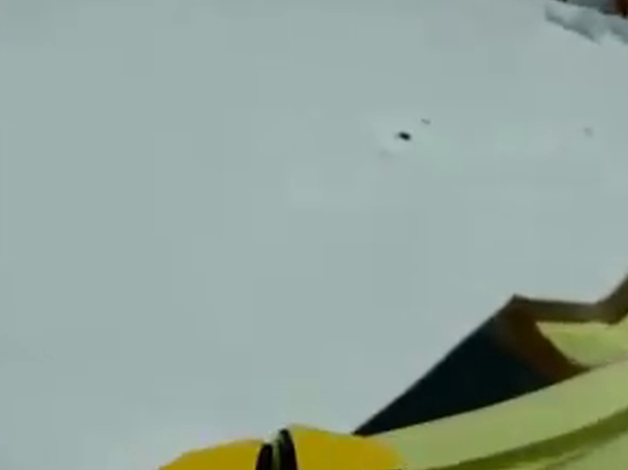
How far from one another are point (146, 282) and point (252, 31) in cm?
31.4

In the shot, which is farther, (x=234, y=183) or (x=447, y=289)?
(x=234, y=183)

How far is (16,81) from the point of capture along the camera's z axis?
31.1 cm

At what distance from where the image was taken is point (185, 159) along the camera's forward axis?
26.8cm

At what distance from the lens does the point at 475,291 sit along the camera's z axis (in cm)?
23.1

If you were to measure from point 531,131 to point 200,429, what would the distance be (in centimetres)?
35.4

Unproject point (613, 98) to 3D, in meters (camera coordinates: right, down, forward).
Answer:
(0.401, -0.173, 0.494)

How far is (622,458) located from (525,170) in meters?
0.226

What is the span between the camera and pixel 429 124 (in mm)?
340

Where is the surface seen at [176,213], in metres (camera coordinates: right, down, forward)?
(-0.073, -0.011, 0.236)

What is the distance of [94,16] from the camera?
419 mm

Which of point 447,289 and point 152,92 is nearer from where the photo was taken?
point 447,289

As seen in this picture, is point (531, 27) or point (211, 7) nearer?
point (211, 7)

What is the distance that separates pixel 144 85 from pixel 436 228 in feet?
0.780

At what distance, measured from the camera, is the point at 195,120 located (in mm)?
299

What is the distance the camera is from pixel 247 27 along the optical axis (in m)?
0.426

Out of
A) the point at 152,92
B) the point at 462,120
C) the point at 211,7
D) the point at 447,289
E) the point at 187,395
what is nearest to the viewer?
the point at 187,395

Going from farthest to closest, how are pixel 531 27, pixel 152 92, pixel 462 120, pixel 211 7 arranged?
pixel 531 27 > pixel 211 7 > pixel 462 120 > pixel 152 92

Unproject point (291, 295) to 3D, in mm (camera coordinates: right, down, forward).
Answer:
(-10, 28, 212)

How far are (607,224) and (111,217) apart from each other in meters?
0.335

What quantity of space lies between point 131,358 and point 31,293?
2.43 inches

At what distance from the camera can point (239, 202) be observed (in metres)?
0.248

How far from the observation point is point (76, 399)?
6.17 inches
